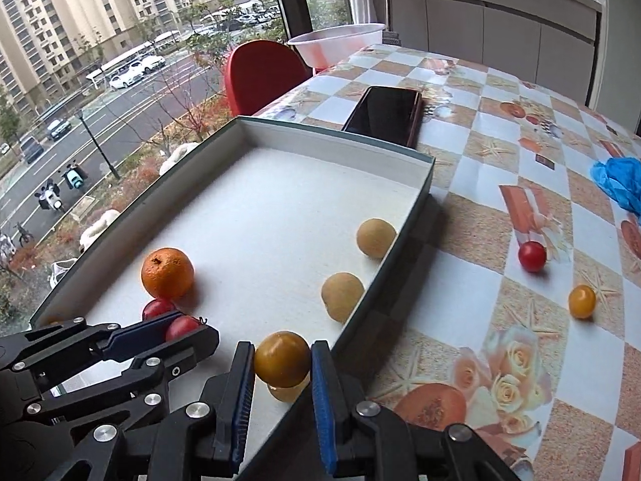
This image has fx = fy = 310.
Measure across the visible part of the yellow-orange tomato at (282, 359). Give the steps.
True span ≈ 2.2 cm
Edges: (282, 331), (282, 388)
Span in pixels = 388 − 331 = 57 px
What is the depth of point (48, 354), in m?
0.124
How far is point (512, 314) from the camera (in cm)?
15.7
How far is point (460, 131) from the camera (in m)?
0.277
